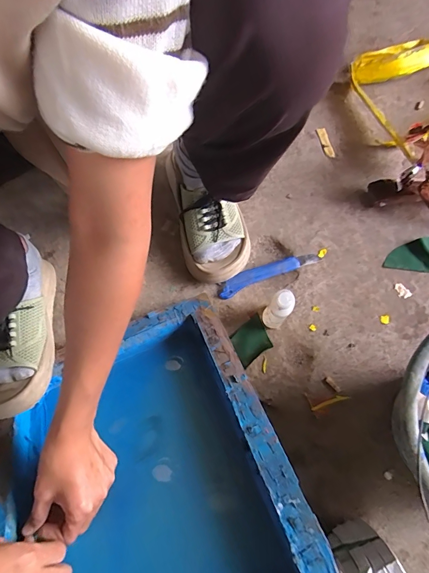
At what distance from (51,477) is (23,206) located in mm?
451

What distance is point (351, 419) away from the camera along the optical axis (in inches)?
19.58

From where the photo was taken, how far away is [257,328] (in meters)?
0.541

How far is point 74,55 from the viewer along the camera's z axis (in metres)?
0.170

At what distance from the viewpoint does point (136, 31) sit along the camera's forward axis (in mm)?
170

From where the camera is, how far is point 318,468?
0.478 metres

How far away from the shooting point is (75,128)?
0.191 meters

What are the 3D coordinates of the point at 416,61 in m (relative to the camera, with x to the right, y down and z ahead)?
(0.371, -0.413, 0.670)

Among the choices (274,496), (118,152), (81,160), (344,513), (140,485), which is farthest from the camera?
(344,513)

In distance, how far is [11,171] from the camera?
1.394 ft

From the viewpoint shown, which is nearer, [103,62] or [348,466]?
[103,62]

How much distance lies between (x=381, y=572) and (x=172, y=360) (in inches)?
12.18

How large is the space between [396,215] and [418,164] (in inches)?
3.24

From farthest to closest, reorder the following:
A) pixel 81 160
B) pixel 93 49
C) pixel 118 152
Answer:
pixel 81 160, pixel 118 152, pixel 93 49

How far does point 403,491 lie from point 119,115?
53.1 cm

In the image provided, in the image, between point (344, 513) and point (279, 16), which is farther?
point (344, 513)

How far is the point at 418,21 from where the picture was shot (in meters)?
0.751

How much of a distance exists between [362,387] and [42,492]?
0.414 metres

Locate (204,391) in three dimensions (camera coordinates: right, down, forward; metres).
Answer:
(-0.013, 0.129, 0.449)

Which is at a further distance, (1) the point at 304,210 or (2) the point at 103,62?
(1) the point at 304,210

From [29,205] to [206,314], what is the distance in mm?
372

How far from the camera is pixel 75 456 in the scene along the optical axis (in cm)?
35.4

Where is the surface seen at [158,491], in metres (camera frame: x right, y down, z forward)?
(-0.060, 0.218, 0.388)
